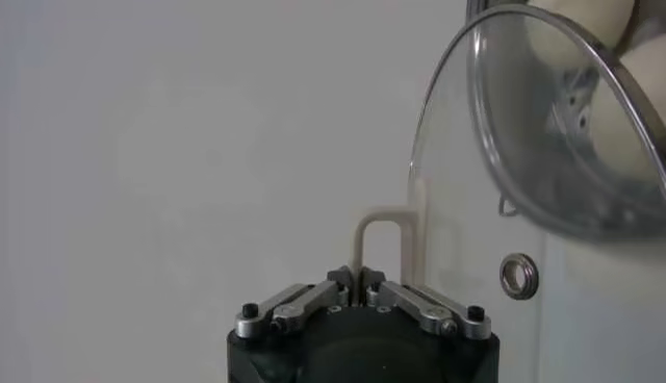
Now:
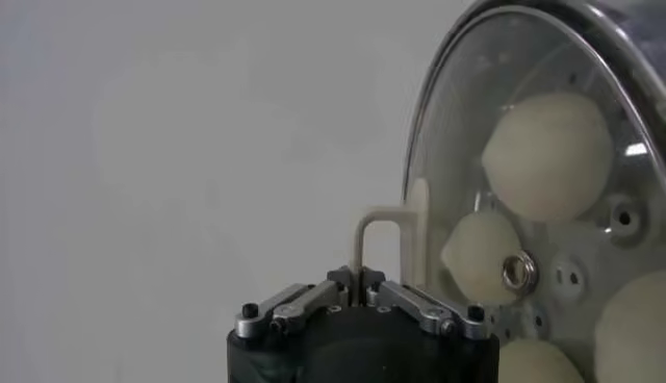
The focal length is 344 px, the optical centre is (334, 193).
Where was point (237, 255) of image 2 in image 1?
[270, 121]
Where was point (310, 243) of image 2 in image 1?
[347, 106]
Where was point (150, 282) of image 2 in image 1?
[181, 152]
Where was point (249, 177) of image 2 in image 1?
[279, 35]
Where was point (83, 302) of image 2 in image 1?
[115, 175]
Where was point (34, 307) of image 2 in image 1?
[67, 181]
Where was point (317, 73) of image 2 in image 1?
out of view
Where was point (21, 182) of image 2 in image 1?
[37, 46]
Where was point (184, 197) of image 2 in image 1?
[211, 59]
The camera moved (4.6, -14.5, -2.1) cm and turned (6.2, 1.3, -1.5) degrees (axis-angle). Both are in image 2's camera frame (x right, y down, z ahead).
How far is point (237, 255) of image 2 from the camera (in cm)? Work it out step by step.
In image 1: (270, 121)
Lens distortion: small
Corrected for the turn = (270, 121) rotated by (-6.2, -1.3, 1.5) degrees = (264, 157)
Shift in y = 157 - 255 = -98 px
Pixels from centre = 157 - 193 = -36 px
Depth = (focal length * move down - pixels from centre * move ahead) / shift = (344 * (-14.5) - (-36) * (-2.1)) / (-98) = (-4988 - 75.6) / (-98) = -5063.6 / (-98) = 51.7 cm
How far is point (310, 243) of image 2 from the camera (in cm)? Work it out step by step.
In image 1: (347, 106)
Lens distortion: small
Corrected for the turn = (347, 106) rotated by (-6.2, -1.3, 1.5) degrees = (341, 145)
Shift in y = 145 - 243 = -98 px
Pixels from centre = 145 - 193 = -48 px
Depth = (focal length * move down - pixels from centre * move ahead) / shift = (344 * (-14.5) - (-48) * (-2.1)) / (-98) = (-4988 - 100.8) / (-98) = -5088.8 / (-98) = 51.9 cm
